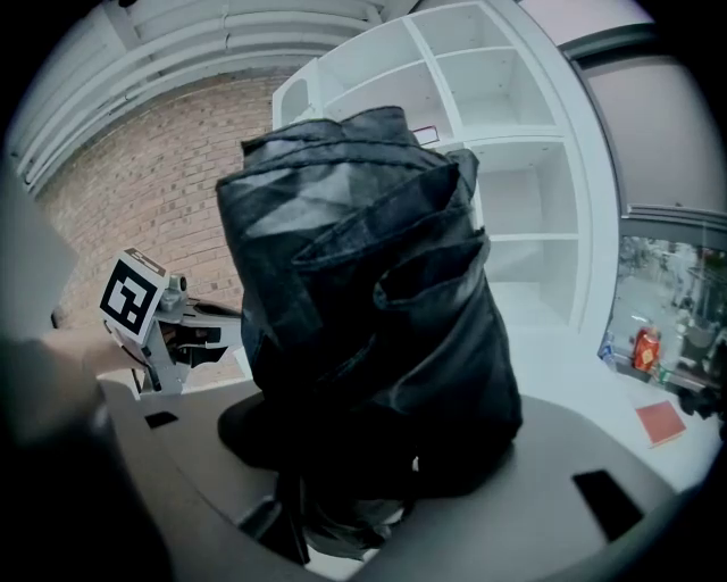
Input: Tell me how far into the scene the spot at pixel (499, 169) sits, measured from the camera. Answer in cm. Roughly is fine. Return JSON.
Output: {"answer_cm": 42}
Input: I want to know how far the spot at pixel (502, 173) is from the camera. Answer in cm. Roughly is fine. Return JSON.
Output: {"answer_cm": 45}
Input: Depth to the spot at pixel (222, 256), please. Answer in cm. Roughly is fine. Return JSON.
Output: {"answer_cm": 79}
Input: For this image, determine the depth of the spot at pixel (510, 301). Answer in cm. Roughly is fine. Return JSON.
Output: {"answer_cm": 52}
Input: More than 7 cm between the camera and the spot at pixel (225, 326)? Return JSON.
Output: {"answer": true}
